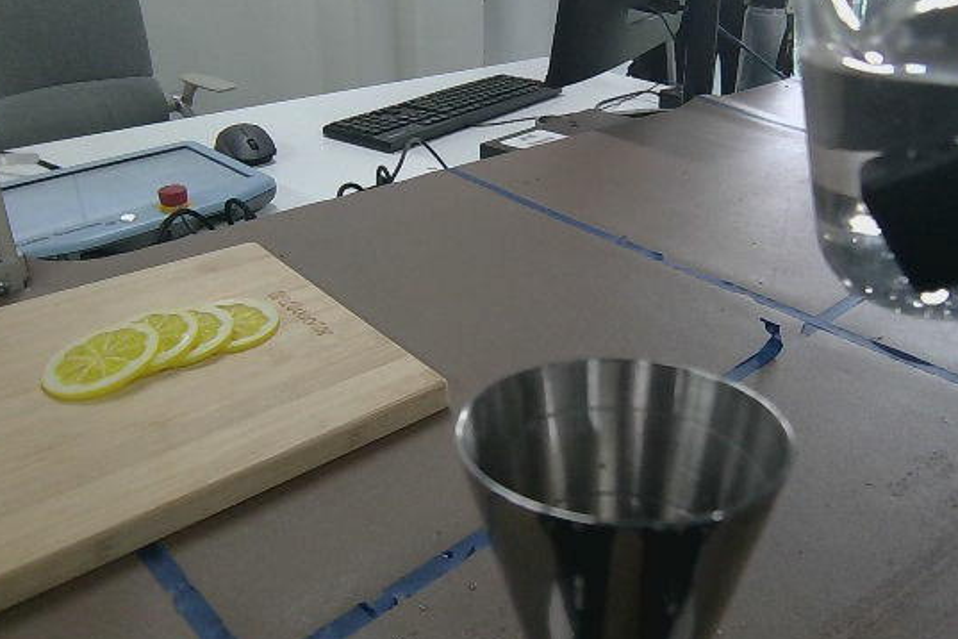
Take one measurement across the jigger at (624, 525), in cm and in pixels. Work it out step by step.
Actual size ≈ 3.7 cm
Opposite edges: (486, 525), (760, 525)
Apparent size = 760 - 486 = 274 px
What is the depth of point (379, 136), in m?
1.19
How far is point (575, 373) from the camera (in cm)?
14.1
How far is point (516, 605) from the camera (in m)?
0.12
